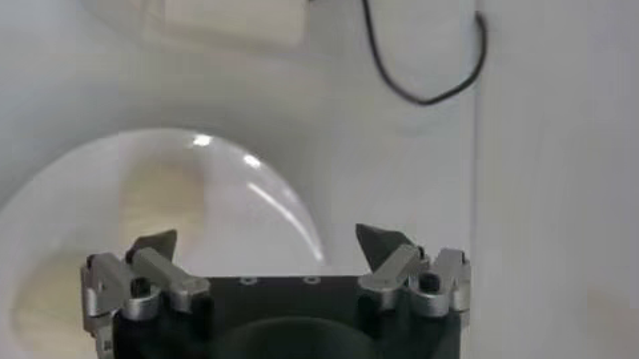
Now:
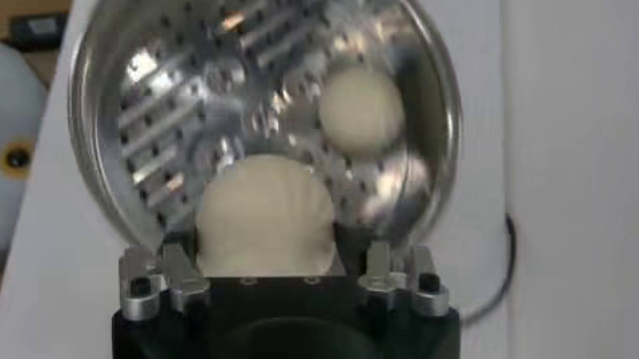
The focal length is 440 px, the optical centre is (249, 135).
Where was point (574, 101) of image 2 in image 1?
out of view
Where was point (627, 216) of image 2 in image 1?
out of view
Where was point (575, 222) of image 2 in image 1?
out of view
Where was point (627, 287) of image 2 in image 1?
[607, 38]
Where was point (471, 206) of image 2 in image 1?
[444, 0]
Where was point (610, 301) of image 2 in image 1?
[586, 59]
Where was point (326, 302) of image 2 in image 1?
on the gripper
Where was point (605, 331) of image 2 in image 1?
[578, 90]
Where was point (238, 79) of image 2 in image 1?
out of view
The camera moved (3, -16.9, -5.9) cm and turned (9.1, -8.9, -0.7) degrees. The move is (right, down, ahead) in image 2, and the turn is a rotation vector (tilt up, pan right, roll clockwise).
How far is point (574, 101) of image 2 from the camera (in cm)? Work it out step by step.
Match in image 1: out of view, so can't triangulate
Depth: about 49.7 cm
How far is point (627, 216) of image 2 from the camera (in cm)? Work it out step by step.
Match in image 1: out of view, so can't triangulate
Depth: about 42.1 cm
